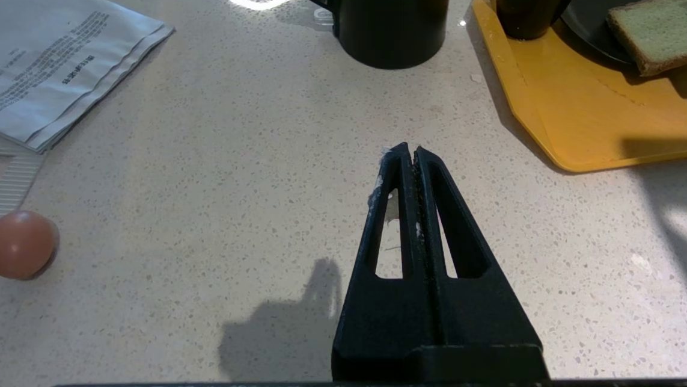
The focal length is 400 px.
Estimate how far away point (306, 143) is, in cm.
40.9
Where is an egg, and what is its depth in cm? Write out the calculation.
Location: (20, 244)
Opposite edges: (25, 210), (25, 280)
Span in the image = 280 - 210 = 70 px
Actual span ≈ 5.8 cm
Distance from the camera = focal length × actual span / span in the image = 400 × 5.8 / 70 = 33.1 cm
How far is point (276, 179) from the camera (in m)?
0.387
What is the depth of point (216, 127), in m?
0.418
